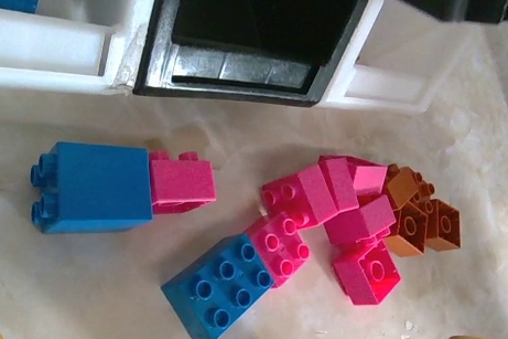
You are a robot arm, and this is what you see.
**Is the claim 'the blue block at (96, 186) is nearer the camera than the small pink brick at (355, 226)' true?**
Yes

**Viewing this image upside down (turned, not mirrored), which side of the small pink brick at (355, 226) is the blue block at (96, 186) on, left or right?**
Right

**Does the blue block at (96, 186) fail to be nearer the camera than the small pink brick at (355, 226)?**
No

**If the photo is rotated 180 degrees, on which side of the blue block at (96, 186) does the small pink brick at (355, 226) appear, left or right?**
Left

